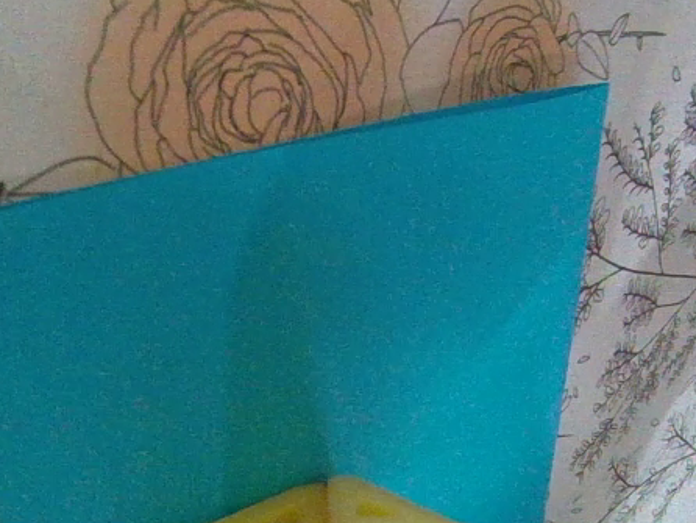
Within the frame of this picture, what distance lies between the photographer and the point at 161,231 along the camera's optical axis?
0.06 m

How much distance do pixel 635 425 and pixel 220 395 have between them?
0.14 metres

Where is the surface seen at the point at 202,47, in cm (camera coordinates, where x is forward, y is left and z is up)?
(6.1, 1.5, 2.2)

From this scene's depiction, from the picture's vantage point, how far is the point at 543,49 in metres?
0.10

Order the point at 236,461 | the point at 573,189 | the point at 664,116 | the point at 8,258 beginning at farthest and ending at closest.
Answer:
1. the point at 664,116
2. the point at 573,189
3. the point at 236,461
4. the point at 8,258

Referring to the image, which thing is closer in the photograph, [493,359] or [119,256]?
[119,256]

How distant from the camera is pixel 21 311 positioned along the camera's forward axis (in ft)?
0.18

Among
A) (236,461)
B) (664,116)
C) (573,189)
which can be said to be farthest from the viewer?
(664,116)

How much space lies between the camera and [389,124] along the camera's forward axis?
0.08 m

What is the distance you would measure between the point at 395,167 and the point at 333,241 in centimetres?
1.3

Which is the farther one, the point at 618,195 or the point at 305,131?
the point at 618,195

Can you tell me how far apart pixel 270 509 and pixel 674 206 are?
0.373 ft

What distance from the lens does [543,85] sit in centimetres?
9.8

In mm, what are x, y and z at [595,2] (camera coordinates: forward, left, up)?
(101, -40, 42)

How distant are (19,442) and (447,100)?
6.7 centimetres

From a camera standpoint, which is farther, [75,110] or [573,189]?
[573,189]

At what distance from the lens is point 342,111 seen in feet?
0.24

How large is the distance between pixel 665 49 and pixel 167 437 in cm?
11.3

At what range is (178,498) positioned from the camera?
0.07m

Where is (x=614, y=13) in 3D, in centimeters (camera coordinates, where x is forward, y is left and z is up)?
(10.5, -4.4, 4.1)

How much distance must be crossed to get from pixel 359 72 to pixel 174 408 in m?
0.05

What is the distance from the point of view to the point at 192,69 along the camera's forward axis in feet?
0.20

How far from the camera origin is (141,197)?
6.0 centimetres
